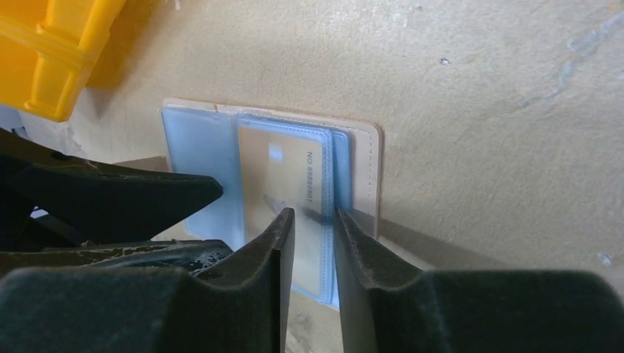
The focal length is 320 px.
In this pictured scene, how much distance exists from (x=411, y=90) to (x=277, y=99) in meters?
0.068

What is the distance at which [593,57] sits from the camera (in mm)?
83

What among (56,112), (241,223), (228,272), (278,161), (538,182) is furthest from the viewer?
(56,112)

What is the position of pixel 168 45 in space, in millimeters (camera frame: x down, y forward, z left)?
(-85, 196, 93)

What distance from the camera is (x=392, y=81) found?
11.9 cm

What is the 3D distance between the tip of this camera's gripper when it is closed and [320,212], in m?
0.009

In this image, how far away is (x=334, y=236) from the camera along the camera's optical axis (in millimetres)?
151

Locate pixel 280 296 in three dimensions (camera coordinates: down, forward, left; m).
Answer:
(0.035, 0.097, 0.011)

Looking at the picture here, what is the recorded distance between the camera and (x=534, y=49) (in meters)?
0.090

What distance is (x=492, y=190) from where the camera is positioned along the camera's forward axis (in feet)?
0.363

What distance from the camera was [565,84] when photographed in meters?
0.089

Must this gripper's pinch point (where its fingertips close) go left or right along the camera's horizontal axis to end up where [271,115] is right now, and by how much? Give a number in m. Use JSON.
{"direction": "left", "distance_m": 0.022}

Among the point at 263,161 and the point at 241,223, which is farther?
the point at 241,223

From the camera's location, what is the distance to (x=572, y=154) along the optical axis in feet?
0.306

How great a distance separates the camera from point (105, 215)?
6.75 inches

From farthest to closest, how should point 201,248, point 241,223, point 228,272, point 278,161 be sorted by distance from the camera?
point 241,223 > point 278,161 > point 201,248 > point 228,272

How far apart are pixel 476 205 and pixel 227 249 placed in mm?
109

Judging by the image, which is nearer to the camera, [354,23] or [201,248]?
[354,23]

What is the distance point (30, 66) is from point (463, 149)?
1.098 ft

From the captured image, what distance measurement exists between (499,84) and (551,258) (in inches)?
2.40

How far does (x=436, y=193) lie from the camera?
0.124 m

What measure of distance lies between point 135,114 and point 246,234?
0.143m

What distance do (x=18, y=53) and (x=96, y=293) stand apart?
0.333 metres

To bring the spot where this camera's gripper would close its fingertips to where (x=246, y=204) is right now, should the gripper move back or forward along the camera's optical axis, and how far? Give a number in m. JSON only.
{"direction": "forward", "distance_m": 0.044}

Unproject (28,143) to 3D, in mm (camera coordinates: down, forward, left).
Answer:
(-19, 157, 144)

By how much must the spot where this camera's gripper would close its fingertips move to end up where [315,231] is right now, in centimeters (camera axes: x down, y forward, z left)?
(1.0, 1.5, 0.0)

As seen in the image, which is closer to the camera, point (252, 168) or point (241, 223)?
point (252, 168)
